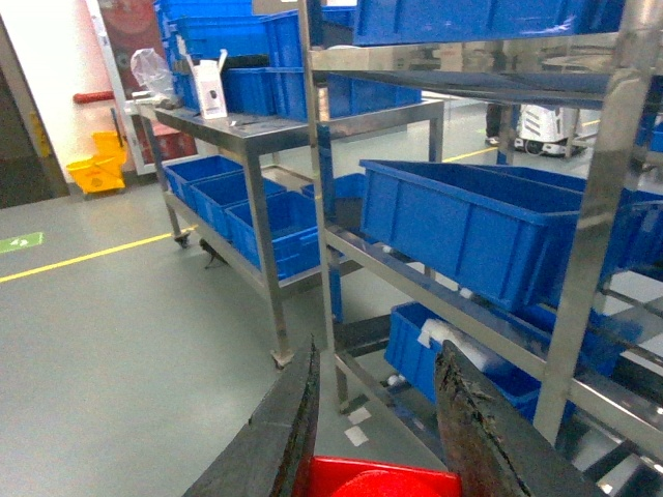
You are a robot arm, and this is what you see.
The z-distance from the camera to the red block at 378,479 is 7.9 centimetres.
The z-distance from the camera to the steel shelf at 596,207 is 47.0 centimetres.
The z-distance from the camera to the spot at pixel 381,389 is 112.1 centimetres.
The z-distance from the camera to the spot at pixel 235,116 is 163.3 centimetres.
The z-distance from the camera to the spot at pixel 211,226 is 192.6 centimetres.
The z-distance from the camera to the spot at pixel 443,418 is 9.2 centimetres.
